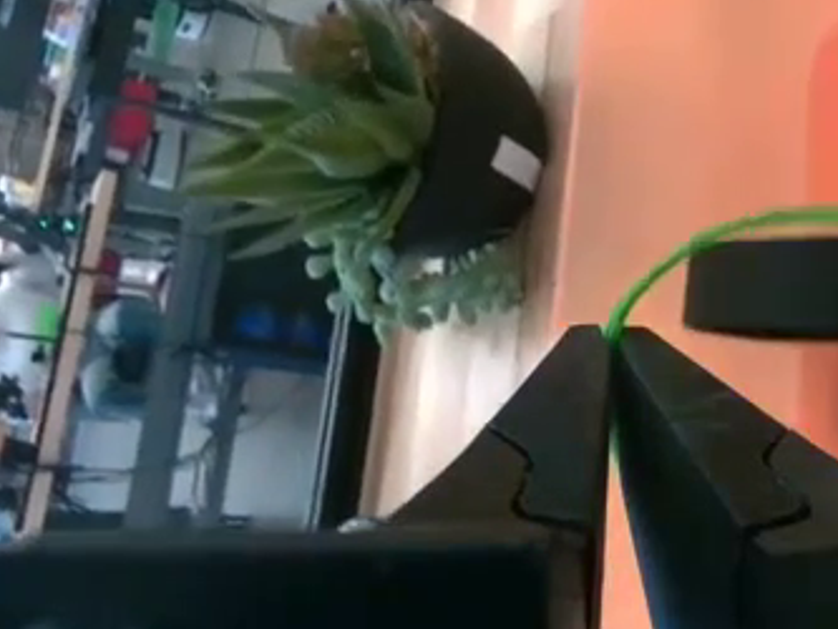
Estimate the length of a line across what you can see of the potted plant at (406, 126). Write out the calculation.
Real span ≈ 10.6 cm
Opposite edges: (324, 275), (462, 26)
Apparent span = √((462 - 324)² + (275 - 26)²) = 285 px
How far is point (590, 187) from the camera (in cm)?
18.1
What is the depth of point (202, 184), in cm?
25.7
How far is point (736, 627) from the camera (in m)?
0.061
